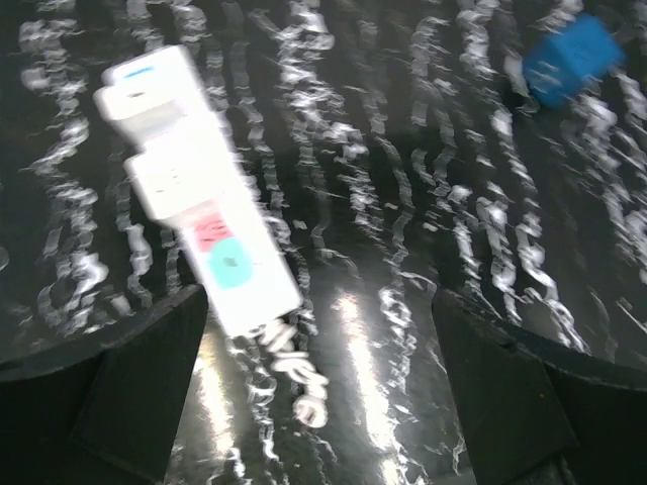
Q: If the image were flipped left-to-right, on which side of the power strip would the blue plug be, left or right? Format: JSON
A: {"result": "left"}
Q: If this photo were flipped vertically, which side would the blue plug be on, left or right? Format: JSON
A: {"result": "right"}
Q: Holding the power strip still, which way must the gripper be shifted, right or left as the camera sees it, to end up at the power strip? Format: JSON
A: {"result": "left"}
